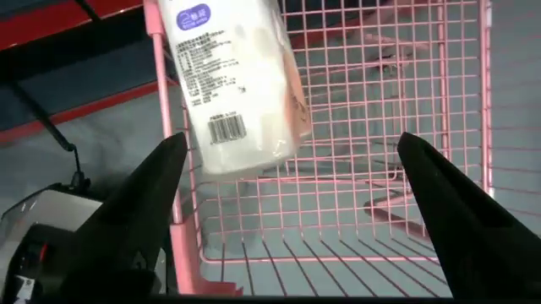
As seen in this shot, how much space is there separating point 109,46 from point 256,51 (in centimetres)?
76.2

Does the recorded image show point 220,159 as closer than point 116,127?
Yes

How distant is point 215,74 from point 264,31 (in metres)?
0.050

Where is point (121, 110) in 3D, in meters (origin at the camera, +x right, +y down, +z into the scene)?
(-0.491, -0.138, 0.922)

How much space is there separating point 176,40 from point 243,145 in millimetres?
94

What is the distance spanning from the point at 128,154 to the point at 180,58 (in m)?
0.858

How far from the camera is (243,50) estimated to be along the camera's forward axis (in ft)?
0.661

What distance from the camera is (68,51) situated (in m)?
0.778

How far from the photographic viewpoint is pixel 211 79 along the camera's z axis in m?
0.201

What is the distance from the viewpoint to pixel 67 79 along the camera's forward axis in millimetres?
796

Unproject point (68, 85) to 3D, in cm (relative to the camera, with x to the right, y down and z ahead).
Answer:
(-58.1, -19.1, 79.9)

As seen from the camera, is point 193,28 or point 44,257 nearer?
point 193,28

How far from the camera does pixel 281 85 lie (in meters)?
0.209

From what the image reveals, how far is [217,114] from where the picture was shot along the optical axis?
20.3 centimetres

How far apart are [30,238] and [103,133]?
0.362 metres

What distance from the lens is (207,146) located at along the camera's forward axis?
0.207m

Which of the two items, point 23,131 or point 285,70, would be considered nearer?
point 285,70

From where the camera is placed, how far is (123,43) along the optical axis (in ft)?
2.562

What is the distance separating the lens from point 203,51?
20.2 centimetres

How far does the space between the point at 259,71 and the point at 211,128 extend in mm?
55

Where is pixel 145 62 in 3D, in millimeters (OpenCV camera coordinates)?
(-350, -253, 787)
